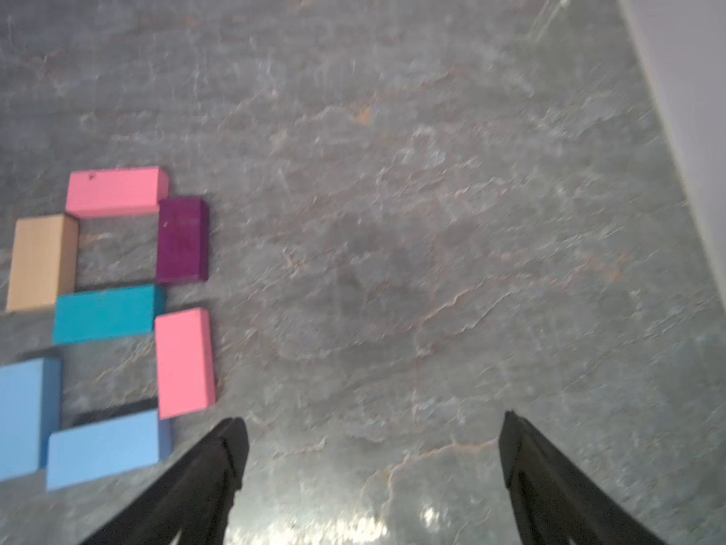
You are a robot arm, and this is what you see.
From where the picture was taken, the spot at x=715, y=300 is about 26.6 cm away.
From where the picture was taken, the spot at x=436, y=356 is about 23.4 cm away.
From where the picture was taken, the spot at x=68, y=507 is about 19.4 cm away.
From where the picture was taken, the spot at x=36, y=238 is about 21.7 cm away.
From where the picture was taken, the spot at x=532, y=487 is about 8.2 cm away.
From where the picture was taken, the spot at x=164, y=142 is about 25.7 cm away.
